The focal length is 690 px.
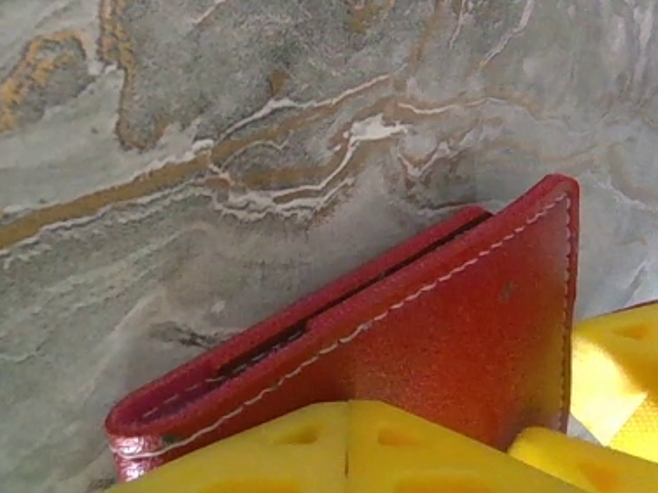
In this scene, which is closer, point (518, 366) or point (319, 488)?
point (319, 488)

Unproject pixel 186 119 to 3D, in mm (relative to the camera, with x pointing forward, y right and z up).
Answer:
(74, -16, 14)

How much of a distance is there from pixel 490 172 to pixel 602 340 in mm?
41

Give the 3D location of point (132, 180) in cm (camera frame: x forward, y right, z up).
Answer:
(7.2, -2.1, 0.7)

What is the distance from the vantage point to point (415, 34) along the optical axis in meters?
0.095

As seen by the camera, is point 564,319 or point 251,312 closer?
point 251,312

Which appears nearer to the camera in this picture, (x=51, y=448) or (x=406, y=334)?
(x=51, y=448)

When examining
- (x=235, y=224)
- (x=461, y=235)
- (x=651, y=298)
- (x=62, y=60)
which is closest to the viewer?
(x=62, y=60)

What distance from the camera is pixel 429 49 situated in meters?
0.098

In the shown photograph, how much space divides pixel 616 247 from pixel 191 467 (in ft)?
0.423

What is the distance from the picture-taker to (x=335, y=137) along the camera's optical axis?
0.091m

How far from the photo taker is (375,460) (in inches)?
2.93

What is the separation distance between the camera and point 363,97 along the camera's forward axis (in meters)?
0.092

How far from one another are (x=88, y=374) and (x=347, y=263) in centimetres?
3.9

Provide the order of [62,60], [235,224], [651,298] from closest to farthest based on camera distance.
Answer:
[62,60], [235,224], [651,298]

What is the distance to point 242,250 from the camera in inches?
3.38

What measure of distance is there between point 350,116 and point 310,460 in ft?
0.143

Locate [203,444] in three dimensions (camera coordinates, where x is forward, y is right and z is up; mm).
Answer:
(79, -14, -22)

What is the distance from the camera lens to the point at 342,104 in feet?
0.293

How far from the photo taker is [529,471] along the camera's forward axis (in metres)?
0.072

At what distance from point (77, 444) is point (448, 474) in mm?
41

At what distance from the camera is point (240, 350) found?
0.285ft

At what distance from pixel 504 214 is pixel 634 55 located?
0.064m
